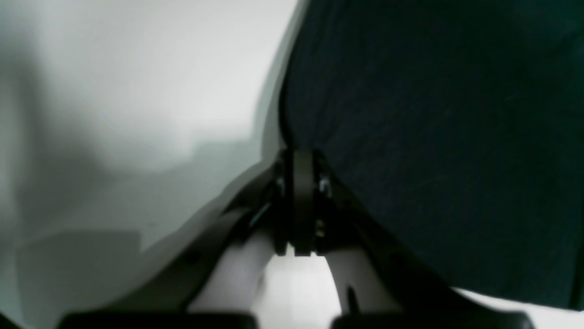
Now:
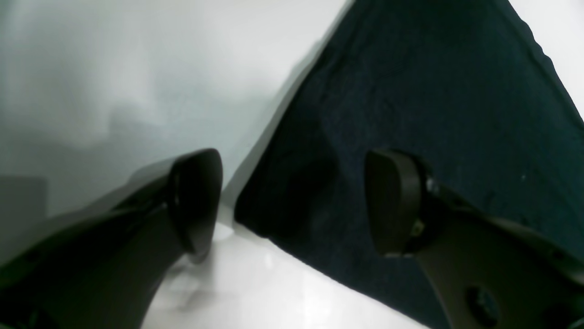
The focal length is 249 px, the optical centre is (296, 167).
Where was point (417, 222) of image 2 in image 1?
on the gripper
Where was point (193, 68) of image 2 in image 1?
out of view
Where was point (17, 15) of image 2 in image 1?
out of view
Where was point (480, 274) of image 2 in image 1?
on the gripper
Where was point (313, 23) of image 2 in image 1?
out of view
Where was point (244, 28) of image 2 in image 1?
out of view
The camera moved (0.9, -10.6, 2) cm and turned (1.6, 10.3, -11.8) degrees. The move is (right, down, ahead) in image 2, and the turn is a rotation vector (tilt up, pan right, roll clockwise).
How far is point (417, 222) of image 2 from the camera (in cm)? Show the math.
Same point in image 1: it moves with the camera, so can't triangulate
Depth ≈ 7.5 cm
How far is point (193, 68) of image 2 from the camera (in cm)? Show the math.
Same point in image 1: out of view, so can't triangulate
Depth ≈ 12.3 cm
